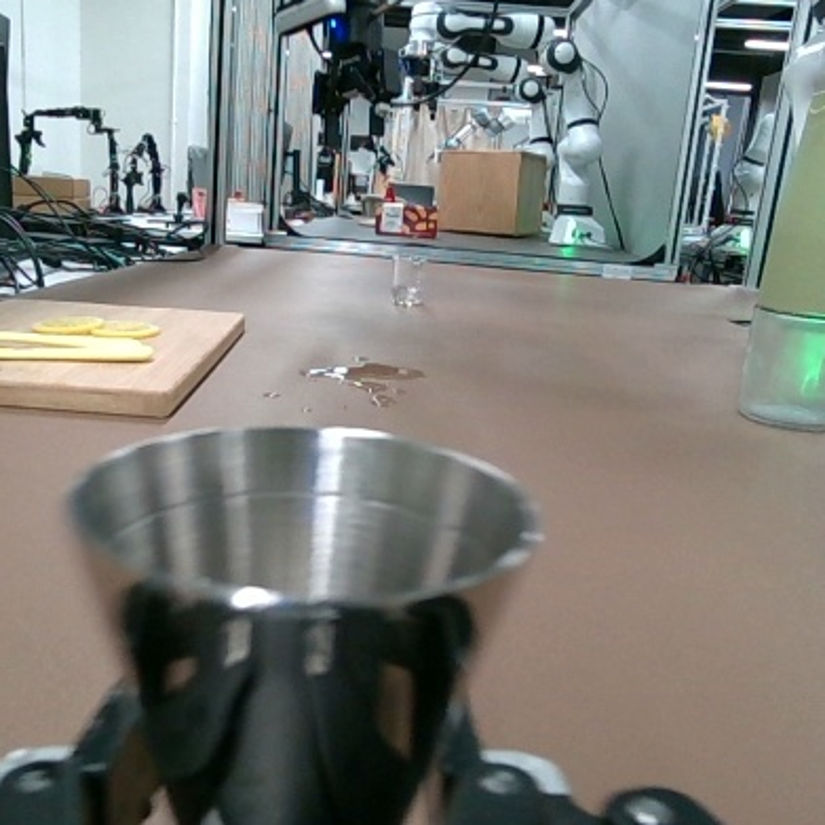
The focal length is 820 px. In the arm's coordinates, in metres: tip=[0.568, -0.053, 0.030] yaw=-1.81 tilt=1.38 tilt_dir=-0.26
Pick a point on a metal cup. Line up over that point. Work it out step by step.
Metal cup: at (300, 579)
Where the gripper would land: (292, 705)
Error right in the picture ≈ 0.000 m
Error up in the picture ≈ -0.002 m
Picture right, in the arm's axes = (cos(yaw), sin(yaw)) = (cos(-1.81), sin(-1.81)) = (-0.237, -0.972)
Picture up, in the arm's axes = (-sin(yaw), cos(yaw)) = (0.972, -0.237)
Move = error right · picture right + error up · picture up = 0.000 · (-0.237, -0.972) + (-0.002) · (0.972, -0.237) = (-0.002, 0.000) m
Goal = tip + move = (0.568, -0.053) + (-0.002, 0.000) = (0.566, -0.053) m
Length of the move = √((-0.002)² + 0.000²) = 0.002 m
Lined up before the move (within 0.02 m)? 0.002 < 0.02, so yes
